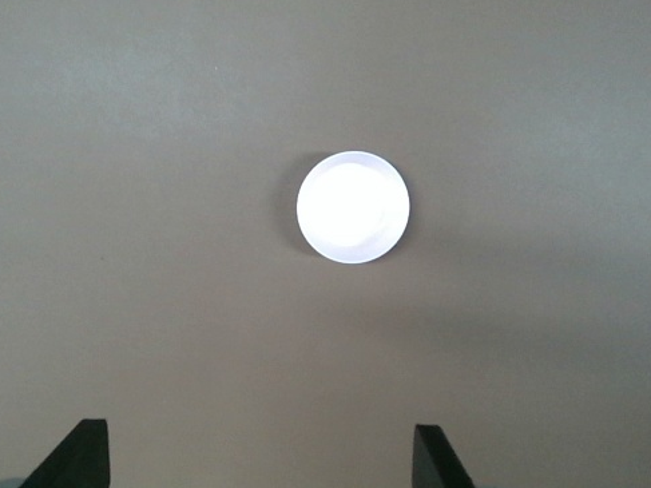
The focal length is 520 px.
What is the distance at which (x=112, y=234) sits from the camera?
1.966 ft

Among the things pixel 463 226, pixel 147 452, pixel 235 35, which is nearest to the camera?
pixel 235 35

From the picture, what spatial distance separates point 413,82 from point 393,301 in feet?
0.818

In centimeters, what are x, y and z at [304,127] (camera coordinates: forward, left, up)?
(58.5, 2.5, 13.0)

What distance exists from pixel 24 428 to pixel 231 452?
27.1 centimetres

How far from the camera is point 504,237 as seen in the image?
24.00 inches

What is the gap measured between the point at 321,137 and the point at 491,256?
239 millimetres

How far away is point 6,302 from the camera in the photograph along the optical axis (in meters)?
0.610

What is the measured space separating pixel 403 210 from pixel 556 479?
1.301 ft

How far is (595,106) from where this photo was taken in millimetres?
588

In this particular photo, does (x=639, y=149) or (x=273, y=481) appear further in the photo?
(x=273, y=481)

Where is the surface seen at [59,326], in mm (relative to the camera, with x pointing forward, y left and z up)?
(616, 329, -102)

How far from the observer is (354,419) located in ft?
2.104

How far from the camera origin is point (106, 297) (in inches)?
24.08

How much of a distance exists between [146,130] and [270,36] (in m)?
0.174

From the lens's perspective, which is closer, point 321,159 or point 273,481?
point 321,159

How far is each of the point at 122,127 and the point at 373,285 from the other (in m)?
0.342

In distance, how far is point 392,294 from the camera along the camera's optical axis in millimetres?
618

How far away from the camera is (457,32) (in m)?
0.572

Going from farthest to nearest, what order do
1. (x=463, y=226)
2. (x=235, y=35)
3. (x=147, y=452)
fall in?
1. (x=147, y=452)
2. (x=463, y=226)
3. (x=235, y=35)

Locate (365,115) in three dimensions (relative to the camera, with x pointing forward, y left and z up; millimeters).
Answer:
(585, -44, 143)

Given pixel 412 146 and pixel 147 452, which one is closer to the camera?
pixel 412 146

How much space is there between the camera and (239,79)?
57.5 centimetres
